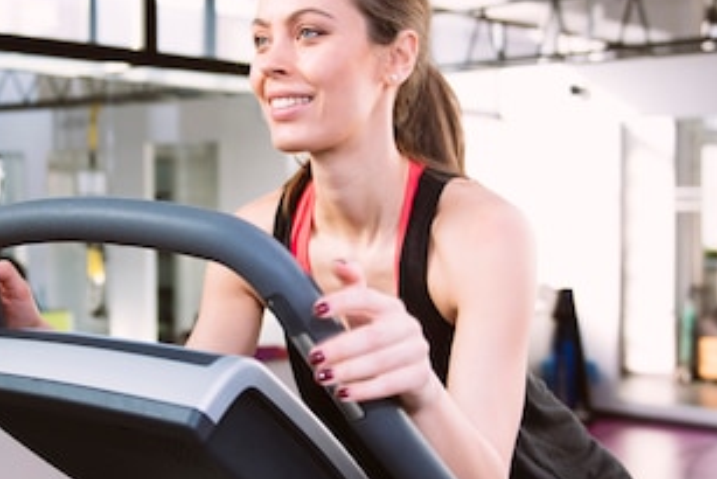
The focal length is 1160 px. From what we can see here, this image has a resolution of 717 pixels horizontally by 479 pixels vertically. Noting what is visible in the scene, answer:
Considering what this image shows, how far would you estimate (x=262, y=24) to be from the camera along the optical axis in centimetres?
140

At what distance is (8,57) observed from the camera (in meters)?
5.16

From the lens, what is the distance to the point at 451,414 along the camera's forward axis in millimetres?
1095

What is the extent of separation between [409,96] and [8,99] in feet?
35.8

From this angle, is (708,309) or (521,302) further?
(708,309)

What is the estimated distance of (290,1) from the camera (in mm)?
1385

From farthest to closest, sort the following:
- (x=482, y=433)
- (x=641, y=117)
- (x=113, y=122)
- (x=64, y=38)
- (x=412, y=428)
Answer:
(x=113, y=122), (x=641, y=117), (x=64, y=38), (x=482, y=433), (x=412, y=428)

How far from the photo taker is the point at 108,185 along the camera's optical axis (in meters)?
10.6

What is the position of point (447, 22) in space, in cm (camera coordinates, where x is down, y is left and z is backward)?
(-168, -68, -915)

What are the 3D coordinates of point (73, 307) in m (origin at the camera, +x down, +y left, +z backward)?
(0.67, 2.81, -11.28)

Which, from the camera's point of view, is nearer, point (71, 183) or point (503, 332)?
point (503, 332)

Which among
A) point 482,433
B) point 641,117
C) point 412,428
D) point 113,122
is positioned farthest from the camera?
point 113,122

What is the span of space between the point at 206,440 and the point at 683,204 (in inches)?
329

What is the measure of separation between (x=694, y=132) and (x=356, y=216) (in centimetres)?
790

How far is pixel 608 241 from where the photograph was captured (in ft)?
28.0

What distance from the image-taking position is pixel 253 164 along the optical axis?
28.5 feet

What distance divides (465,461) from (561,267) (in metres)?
7.61

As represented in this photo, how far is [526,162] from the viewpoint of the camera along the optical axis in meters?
8.63

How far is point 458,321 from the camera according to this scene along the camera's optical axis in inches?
52.5

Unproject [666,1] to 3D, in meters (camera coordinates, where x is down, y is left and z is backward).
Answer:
(-2.14, -2.74, -10.83)

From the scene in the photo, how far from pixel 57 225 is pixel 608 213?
787 cm

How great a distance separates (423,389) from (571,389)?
722 centimetres

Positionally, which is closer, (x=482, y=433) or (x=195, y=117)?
(x=482, y=433)
